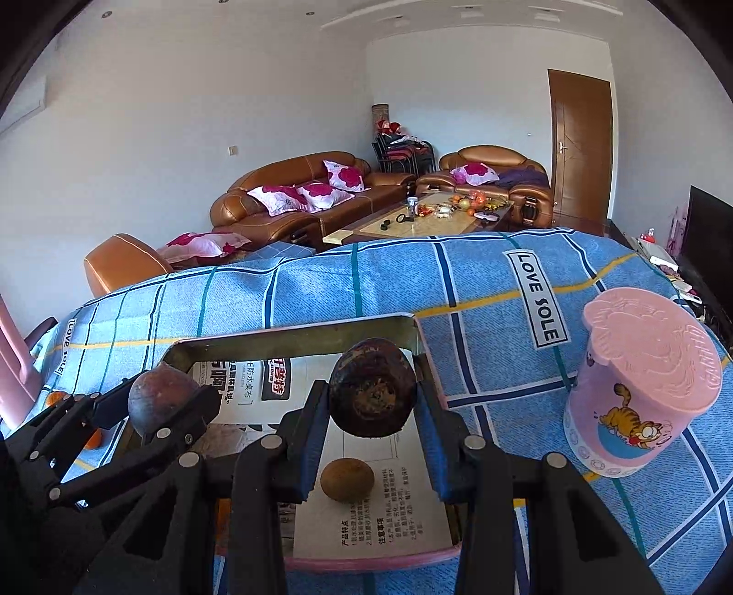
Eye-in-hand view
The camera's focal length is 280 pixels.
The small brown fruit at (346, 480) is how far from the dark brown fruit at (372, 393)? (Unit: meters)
0.06 meters
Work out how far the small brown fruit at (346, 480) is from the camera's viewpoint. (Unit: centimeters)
13 centimeters
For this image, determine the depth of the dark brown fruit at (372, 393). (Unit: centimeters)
11 centimeters
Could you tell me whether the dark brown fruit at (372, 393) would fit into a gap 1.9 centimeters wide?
no
